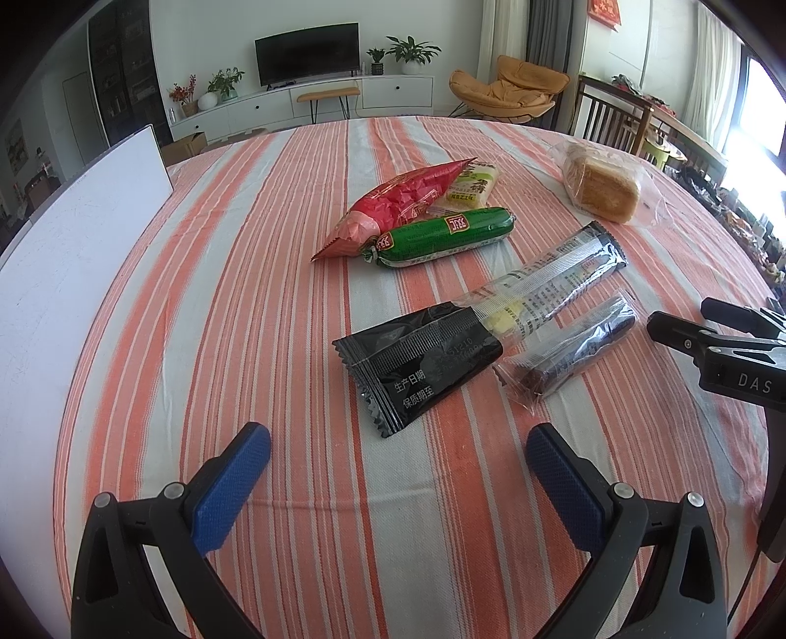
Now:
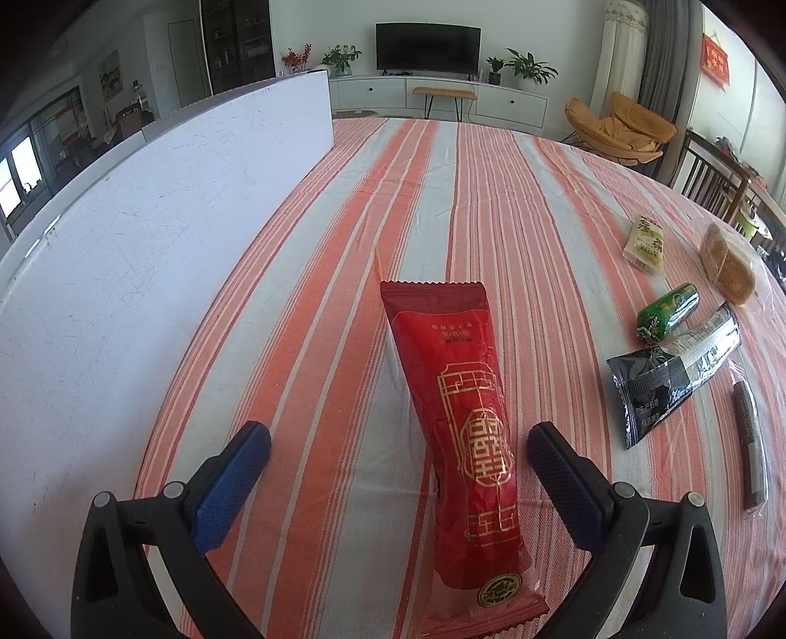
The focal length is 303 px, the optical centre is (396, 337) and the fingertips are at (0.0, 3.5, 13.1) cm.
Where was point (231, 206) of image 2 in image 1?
[74, 286]
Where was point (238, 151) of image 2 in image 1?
[70, 241]
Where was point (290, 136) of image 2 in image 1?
[116, 206]
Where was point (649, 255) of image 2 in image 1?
[463, 201]
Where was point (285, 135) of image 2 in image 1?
[111, 208]
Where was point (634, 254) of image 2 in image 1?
[444, 206]
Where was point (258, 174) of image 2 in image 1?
[93, 248]
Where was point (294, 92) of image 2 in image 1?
[117, 162]
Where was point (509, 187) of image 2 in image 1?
[310, 182]
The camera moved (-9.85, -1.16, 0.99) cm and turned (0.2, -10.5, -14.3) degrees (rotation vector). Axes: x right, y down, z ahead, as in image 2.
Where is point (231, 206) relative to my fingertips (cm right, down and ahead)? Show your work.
Match in image 1: (74, 286)
Lens distortion: too large to triangulate
Depth ≈ 15.2 cm
Right of the camera ≈ -10.1 cm
Down from the camera ≈ -8.0 cm
Offset = (right, down, depth) - fingertips = (-10.1, -8.0, 15.2) - (0.0, 3.5, 13.1) = (-10.1, -11.5, 2.1) cm
Between the fingers? no
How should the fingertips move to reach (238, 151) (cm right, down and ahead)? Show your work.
Match in image 1: (70, 241)
Lens distortion: too large to triangulate
Depth ≈ 14.1 cm
Right of the camera ≈ -9.7 cm
Down from the camera ≈ -11.4 cm
Offset = (right, down, depth) - fingertips = (-9.7, -11.4, 14.1) - (0.0, 3.5, 13.1) = (-9.7, -14.9, 1.0) cm
Between the fingers? no
